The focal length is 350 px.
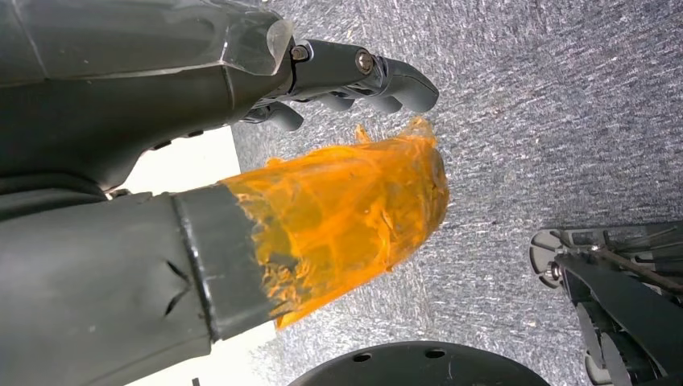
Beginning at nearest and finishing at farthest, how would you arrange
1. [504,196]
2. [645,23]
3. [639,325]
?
[639,325], [645,23], [504,196]

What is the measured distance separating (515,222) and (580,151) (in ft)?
0.472

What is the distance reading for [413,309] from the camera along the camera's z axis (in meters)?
0.762

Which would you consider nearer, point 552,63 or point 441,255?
point 552,63

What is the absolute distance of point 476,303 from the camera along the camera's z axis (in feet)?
2.119

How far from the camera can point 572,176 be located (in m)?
0.484

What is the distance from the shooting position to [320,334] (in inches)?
41.46

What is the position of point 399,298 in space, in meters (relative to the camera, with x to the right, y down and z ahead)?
(0.126, 0.233, 0.789)

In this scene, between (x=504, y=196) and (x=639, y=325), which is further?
(x=504, y=196)

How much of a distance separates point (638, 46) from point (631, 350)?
14.48 inches

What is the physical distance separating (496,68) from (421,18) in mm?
165

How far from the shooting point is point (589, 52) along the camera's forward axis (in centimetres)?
44.1

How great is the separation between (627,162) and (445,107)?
0.274m

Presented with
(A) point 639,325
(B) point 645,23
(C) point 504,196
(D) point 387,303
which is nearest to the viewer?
(A) point 639,325

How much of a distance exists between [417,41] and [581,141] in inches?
12.32

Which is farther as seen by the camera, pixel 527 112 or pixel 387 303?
pixel 387 303

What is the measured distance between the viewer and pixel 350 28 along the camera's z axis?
2.345ft

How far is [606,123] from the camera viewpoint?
44.4 cm

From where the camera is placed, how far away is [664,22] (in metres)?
0.388

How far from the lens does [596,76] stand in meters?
0.441

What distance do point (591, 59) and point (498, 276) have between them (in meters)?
0.356

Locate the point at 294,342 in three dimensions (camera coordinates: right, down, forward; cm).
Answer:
(-16.9, 50.4, 118.6)

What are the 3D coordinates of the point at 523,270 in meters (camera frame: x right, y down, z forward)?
(0.295, 0.122, 0.567)
